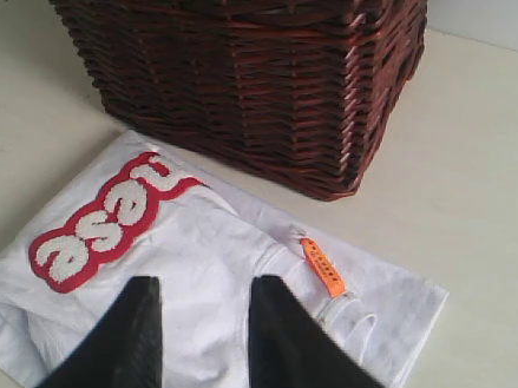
[request] If the gripper moves 20 cm in the direction it points, is it still short of the folded white cotton T-shirt @ (194,237), or not? Return a boolean.
[reply] True
[request] sideways move needed to align with the folded white cotton T-shirt @ (194,237)? Reply in plain English.
[reply] Lining my fingers up with the folded white cotton T-shirt @ (194,237) takes a sideways move of 0.3 cm left.
